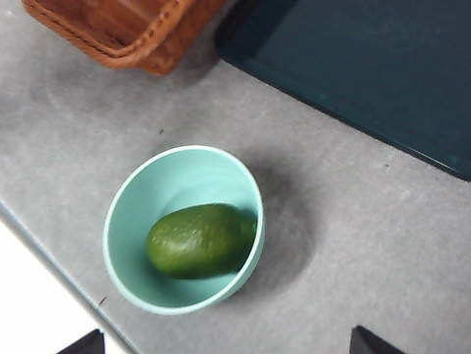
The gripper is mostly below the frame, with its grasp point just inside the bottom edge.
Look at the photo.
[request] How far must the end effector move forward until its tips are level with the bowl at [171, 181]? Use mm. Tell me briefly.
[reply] About 237 mm along the axis.
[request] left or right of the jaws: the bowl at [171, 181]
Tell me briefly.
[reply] Going by the photo, left.
